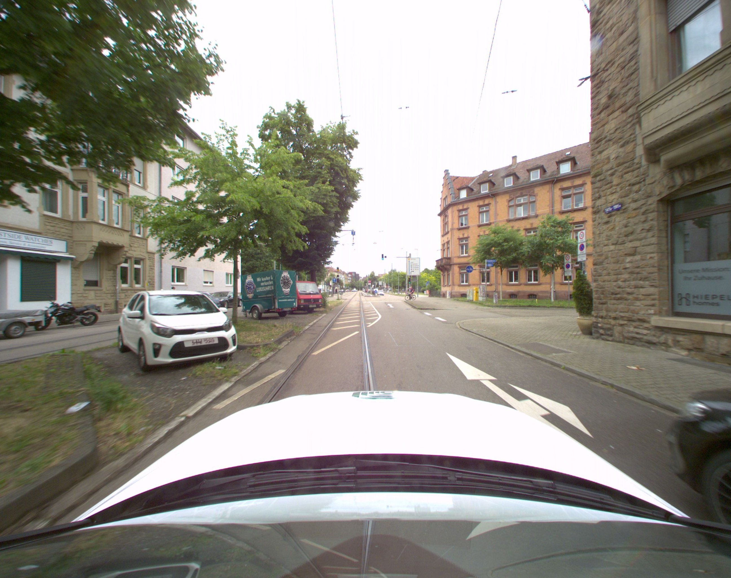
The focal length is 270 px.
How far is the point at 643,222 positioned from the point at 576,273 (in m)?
2.11

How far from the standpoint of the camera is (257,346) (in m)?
6.68

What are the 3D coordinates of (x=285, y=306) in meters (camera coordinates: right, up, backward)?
(-4.11, -0.91, -13.22)

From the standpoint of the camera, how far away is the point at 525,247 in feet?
70.3

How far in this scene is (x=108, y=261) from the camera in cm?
1680

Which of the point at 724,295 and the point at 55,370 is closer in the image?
the point at 55,370

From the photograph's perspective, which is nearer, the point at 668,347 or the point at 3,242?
the point at 668,347

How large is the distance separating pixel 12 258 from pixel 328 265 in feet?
48.7

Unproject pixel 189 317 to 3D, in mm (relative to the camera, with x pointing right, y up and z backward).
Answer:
(-3655, -594, -5521)

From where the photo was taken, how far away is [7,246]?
39.3 feet

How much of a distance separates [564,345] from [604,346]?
798 mm

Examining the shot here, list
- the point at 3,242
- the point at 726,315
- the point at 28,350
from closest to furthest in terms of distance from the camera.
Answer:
the point at 726,315
the point at 28,350
the point at 3,242

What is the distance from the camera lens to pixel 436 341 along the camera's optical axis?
7.98 metres

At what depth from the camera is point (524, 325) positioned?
10730 mm

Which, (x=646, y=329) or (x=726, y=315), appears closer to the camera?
(x=726, y=315)

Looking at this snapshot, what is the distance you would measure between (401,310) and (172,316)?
14.8 metres

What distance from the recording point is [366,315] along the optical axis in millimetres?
15817

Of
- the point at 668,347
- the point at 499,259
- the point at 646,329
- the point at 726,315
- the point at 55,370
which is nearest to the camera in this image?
the point at 55,370

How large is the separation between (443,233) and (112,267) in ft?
120

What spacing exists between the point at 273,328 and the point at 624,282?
33.2ft

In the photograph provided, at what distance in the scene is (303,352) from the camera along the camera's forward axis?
6.36 m

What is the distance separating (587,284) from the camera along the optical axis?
8.04m

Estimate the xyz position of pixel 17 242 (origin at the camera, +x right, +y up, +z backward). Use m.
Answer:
(-15.86, 2.01, -12.29)
